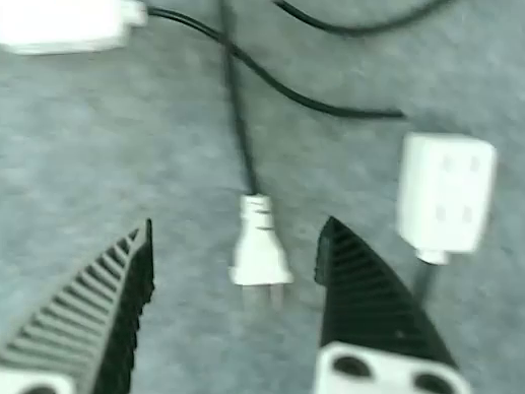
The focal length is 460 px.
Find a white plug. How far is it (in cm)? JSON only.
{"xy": [260, 255], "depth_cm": 20.9}
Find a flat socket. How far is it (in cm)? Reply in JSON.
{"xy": [58, 16], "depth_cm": 17.7}
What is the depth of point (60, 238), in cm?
21.1
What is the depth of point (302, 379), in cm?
22.0
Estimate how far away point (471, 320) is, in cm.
22.3
